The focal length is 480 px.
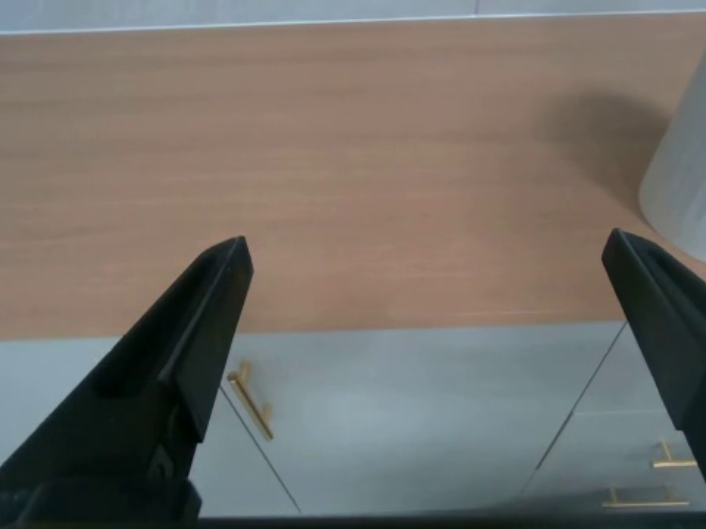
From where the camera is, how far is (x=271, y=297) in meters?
0.410

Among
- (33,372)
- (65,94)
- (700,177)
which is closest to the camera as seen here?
(700,177)

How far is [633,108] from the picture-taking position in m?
0.571

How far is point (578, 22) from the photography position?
746mm

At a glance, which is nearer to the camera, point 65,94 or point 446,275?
point 446,275

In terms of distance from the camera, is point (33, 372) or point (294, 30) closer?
point (33, 372)

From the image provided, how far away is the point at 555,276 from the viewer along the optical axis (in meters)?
0.403

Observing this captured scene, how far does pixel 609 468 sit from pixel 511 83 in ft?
2.171

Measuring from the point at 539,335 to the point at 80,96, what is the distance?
0.644m

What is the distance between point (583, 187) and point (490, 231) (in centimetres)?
12.6

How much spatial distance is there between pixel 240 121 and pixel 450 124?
0.255 meters

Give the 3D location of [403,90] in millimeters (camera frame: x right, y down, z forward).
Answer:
(68, -229, 622)

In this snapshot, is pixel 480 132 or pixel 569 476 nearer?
pixel 480 132

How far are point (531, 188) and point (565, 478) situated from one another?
0.643 meters

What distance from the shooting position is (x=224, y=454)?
0.706 meters

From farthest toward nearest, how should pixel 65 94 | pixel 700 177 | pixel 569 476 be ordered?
pixel 569 476
pixel 65 94
pixel 700 177

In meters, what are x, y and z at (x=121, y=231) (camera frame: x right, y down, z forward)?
(-0.221, -0.032, 0.479)

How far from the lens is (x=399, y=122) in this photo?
22.58 inches

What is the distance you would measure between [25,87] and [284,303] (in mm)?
548

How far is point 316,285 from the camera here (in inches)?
16.36

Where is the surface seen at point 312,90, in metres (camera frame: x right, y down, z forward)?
(-0.051, -0.229, 0.635)

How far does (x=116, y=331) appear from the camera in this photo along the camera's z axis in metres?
0.397

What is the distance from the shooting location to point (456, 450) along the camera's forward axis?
2.347 feet
